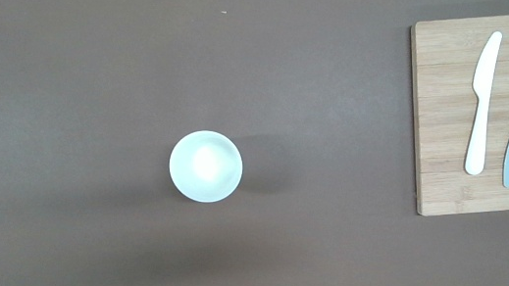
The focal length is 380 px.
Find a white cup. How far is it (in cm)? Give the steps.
Position in the image: (204, 162)
Opposite edges: (205, 130), (205, 202)
Size in the image = 202 - 130 = 72 px
True size: about 7.6 cm
Depth = focal length * true size / size in the image = 380 * 7.6 / 72 = 40.1 cm
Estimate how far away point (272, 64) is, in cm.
46.8
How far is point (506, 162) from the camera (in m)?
0.469
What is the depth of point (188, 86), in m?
0.469
